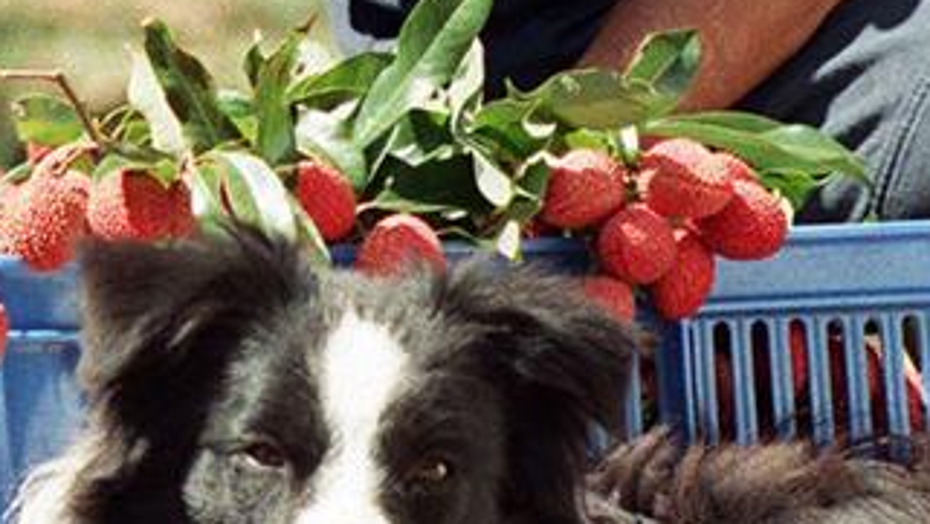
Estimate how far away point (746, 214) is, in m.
5.773
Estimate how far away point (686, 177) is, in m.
5.770
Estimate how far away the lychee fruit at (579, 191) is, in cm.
570.3
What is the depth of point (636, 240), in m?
5.680
